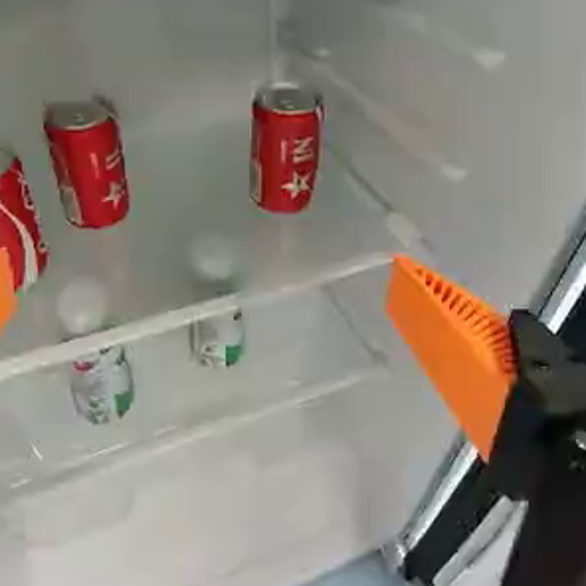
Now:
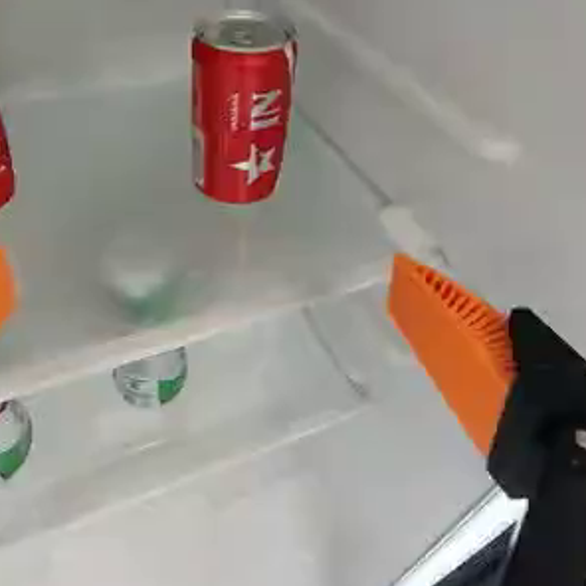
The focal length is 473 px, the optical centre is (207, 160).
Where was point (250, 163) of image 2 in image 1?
[293, 184]
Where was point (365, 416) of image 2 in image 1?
[382, 375]
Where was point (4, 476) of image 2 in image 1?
[120, 413]
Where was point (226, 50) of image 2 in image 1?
[276, 112]
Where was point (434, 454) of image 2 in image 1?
[432, 394]
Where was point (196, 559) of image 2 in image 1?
[252, 499]
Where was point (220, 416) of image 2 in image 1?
[271, 375]
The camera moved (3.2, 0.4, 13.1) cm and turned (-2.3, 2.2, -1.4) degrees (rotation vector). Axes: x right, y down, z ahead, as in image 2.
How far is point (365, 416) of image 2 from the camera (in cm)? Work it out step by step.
Same point in image 1: (382, 375)
Lens distortion: small
Without the rotation = (382, 375) rotated by (2.3, -2.2, 1.4) degrees = (354, 354)
Disparity in y = 354 - 416 = -62 px
Pixels from centre = 354 - 160 = 194 px
Depth = (focal length * move down - pixels from centre * move ahead) / disparity = (473 * 0.4 - 194 * 13.1) / (-62) = (189.2 - 2541.4) / (-62) = -2352.2 / (-62) = 37.9 cm
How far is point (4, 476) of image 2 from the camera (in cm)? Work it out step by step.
Same point in image 1: (120, 413)
Lens distortion: small
Without the rotation = (120, 413) rotated by (2.3, -2.2, 1.4) degrees = (97, 389)
Disparity in x = 97 - 4 = 93 px
Pixels from centre = 97 - 207 = -110 px
Depth = (focal length * move right - pixels from centre * move ahead) / disparity = (473 * 3.2 - (-110) * 13.1) / 93 = (1513.6 - (-1441)) / 93 = 2954.6 / 93 = 31.8 cm
